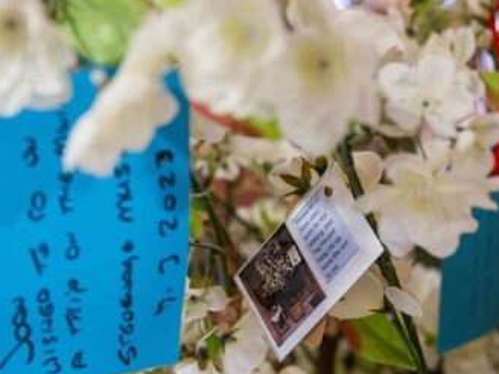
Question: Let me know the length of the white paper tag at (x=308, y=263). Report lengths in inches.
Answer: 2.2

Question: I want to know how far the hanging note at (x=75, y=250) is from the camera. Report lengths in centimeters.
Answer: 51.0

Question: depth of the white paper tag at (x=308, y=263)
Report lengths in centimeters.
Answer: 53.1

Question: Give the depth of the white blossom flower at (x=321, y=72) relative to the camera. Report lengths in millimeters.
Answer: 439

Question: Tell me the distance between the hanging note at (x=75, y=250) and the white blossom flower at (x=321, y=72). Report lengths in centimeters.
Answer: 11.4

